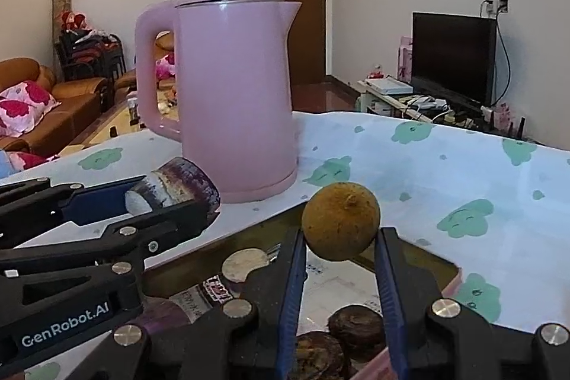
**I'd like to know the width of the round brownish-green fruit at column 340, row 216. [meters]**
My estimate is 0.025 meters.

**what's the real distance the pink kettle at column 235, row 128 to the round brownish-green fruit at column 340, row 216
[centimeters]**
That's roughly 28.0 centimeters.

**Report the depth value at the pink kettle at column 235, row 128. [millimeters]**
370 millimeters, roughly.

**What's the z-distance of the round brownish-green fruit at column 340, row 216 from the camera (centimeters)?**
The depth is 11.3 centimeters.

